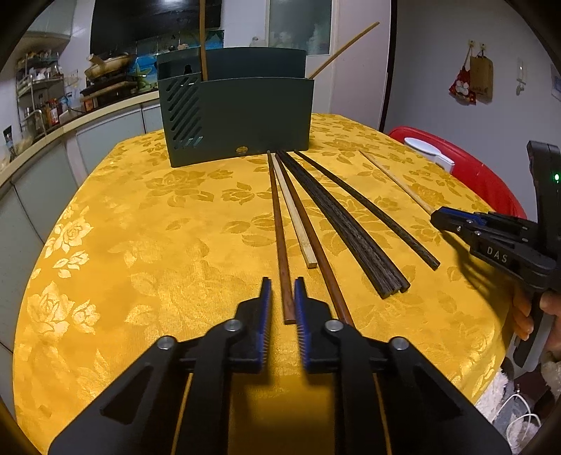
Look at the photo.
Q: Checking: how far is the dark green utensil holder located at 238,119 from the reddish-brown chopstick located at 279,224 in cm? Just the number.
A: 16.9
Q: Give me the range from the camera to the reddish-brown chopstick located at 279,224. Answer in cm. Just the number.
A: 18.0
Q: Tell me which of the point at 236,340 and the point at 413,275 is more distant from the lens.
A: point at 413,275
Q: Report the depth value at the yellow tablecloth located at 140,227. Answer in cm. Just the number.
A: 17.1
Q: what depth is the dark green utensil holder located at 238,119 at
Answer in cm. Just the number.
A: 25.3
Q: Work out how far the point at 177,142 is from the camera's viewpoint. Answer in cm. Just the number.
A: 24.6
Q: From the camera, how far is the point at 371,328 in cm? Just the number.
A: 11.1
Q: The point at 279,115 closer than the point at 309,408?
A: no
